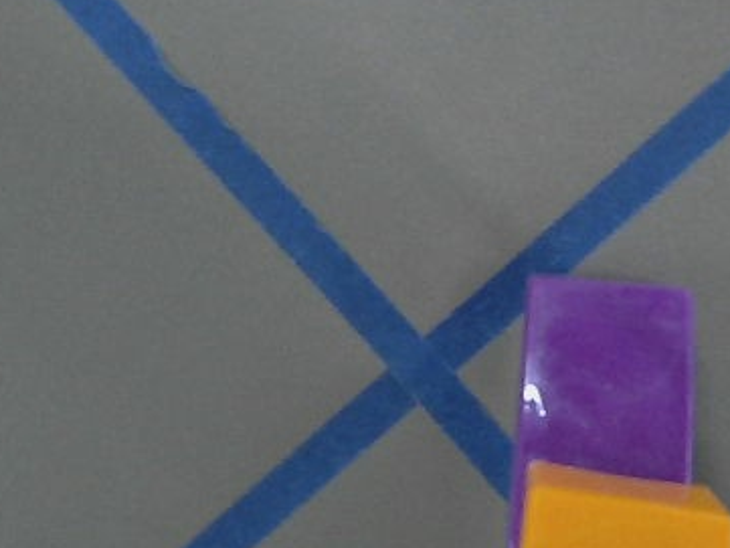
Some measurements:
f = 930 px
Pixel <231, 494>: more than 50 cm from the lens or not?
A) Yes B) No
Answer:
B)
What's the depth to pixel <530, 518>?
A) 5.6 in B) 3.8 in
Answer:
A)
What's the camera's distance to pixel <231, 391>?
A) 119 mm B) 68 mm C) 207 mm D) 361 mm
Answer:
C)
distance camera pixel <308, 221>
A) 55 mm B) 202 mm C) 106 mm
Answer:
B)
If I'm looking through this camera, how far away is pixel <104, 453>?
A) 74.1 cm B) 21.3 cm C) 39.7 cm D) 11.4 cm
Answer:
B)
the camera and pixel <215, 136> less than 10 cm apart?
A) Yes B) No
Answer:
B)
